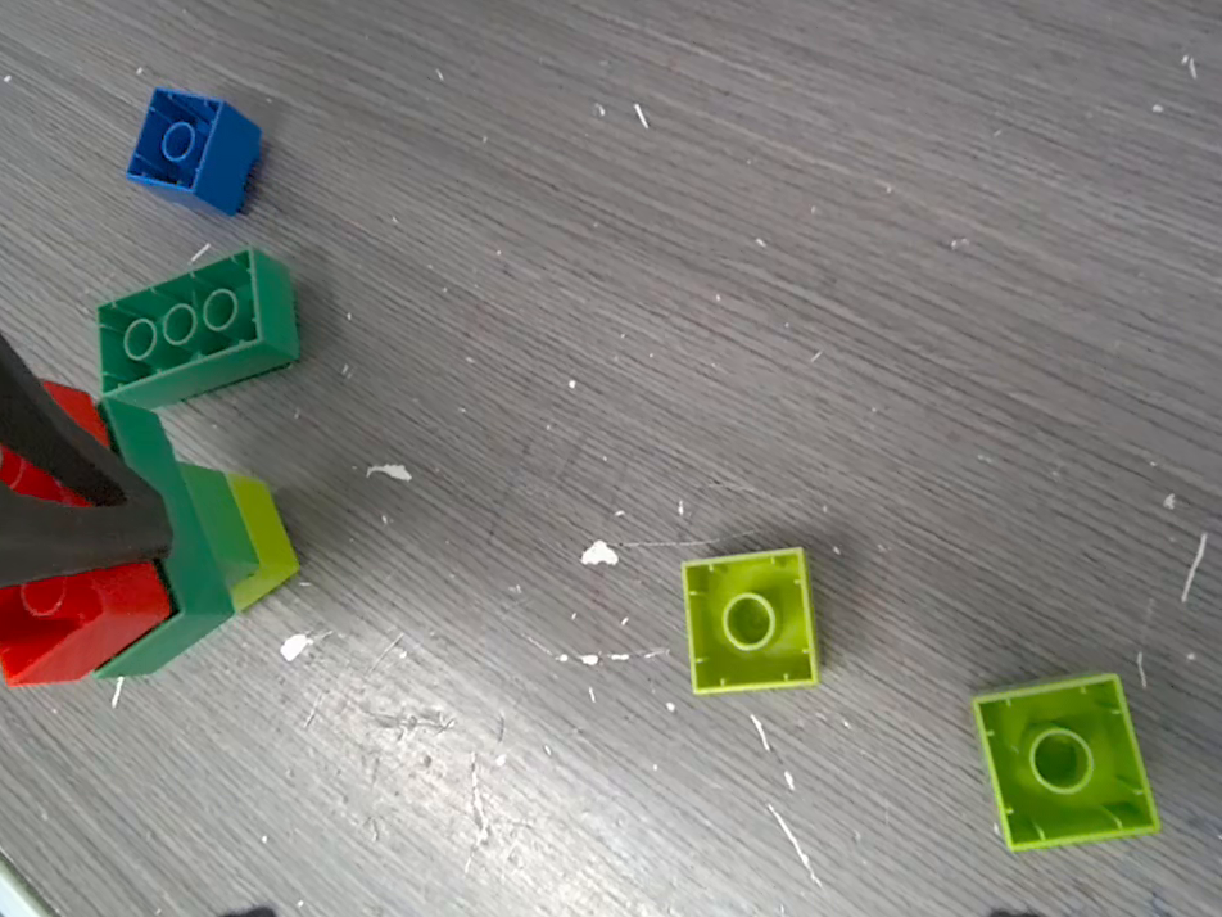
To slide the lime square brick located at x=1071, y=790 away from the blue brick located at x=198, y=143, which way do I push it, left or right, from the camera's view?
Right.
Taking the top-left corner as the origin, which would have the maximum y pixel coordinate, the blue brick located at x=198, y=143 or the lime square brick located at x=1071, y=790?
The lime square brick.
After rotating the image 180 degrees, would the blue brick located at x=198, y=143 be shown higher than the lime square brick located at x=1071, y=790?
No.
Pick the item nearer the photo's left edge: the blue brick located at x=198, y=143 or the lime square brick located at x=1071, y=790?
The blue brick.
